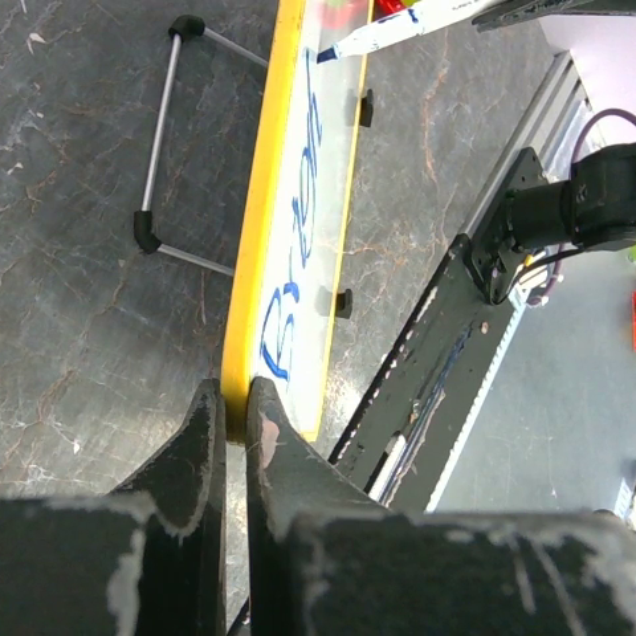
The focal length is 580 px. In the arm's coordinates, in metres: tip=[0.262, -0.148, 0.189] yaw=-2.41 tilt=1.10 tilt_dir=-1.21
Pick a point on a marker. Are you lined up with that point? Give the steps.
Marker: pixel (383, 29)
Going straight down, the gripper lands at: (34, 386)
Offset right in the image: about 0.049 m
Offset up in the image: about 0.113 m
Image right, in the arm's axes = (cos(yaw), sin(yaw)) = (cos(-2.41), sin(-2.41)) = (-0.744, -0.668)
Image up, in the arm's axes = (-sin(yaw), cos(yaw)) = (0.668, -0.744)
Move = offset right * image right + offset up * image up = 0.049 * (-0.744, -0.668) + 0.113 * (0.668, -0.744) = (0.039, -0.117) m
New position = tip + move = (0.262, -0.148) + (0.039, -0.117) = (0.301, -0.265) m
Length of the move = sqrt(0.039^2 + (-0.117)^2) = 0.123 m
Lined up (within 0.02 m)? 0.123 >= 0.02, so no
